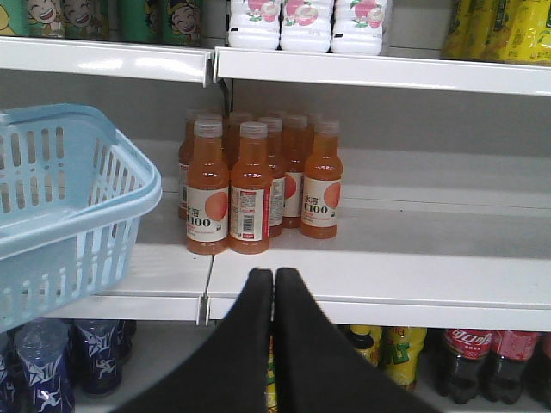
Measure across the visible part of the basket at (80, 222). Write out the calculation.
Physical span ≈ 23.7 cm
Edges: (80, 106), (80, 297)
Span in the image = 297 - 106 = 191 px
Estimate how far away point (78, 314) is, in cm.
53.3
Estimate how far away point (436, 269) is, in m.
0.651
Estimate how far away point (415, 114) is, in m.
0.831
